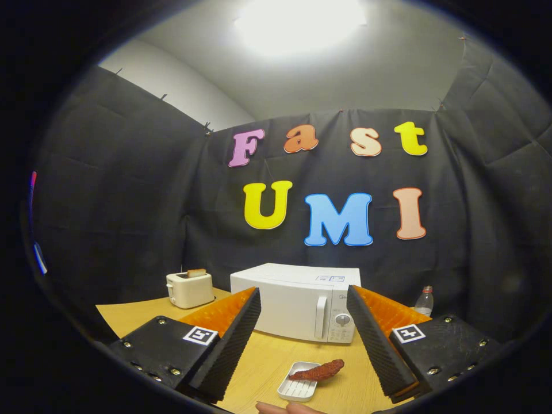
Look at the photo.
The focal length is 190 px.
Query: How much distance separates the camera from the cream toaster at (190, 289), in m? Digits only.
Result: 0.675
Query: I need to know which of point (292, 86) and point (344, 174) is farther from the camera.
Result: point (292, 86)
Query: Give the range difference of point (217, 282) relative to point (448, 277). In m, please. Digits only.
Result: 0.504
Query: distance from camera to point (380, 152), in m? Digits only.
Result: 0.899
